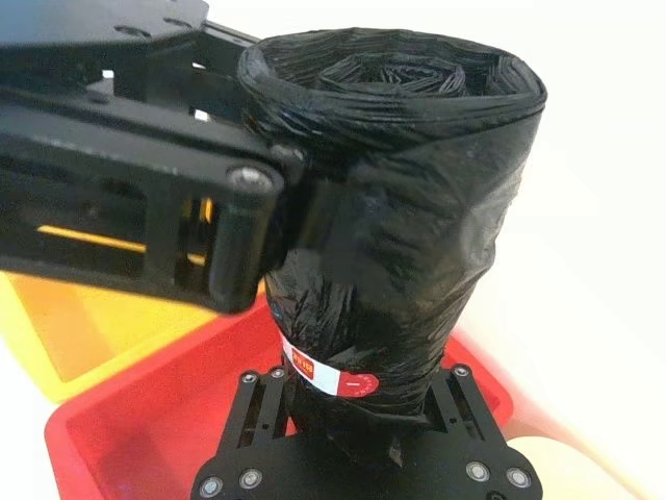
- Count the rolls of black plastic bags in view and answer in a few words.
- One roll
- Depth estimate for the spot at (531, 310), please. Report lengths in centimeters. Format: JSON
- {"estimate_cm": 28.7}
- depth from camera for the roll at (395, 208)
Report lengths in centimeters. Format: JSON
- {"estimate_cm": 7.3}
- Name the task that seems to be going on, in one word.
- Picking
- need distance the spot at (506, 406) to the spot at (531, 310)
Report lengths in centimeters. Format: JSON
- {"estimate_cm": 6.8}
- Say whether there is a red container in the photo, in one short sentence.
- Yes, there is a red container behind the gripper.
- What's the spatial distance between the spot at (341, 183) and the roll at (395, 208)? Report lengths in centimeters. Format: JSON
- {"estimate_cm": 1.1}
